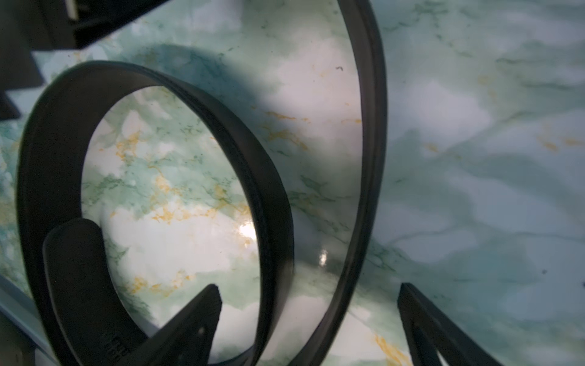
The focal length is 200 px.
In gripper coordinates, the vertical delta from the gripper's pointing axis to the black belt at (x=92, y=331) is 7.8 cm down.
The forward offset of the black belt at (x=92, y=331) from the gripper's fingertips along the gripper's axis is 2.7 cm.
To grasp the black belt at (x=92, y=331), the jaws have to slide left.
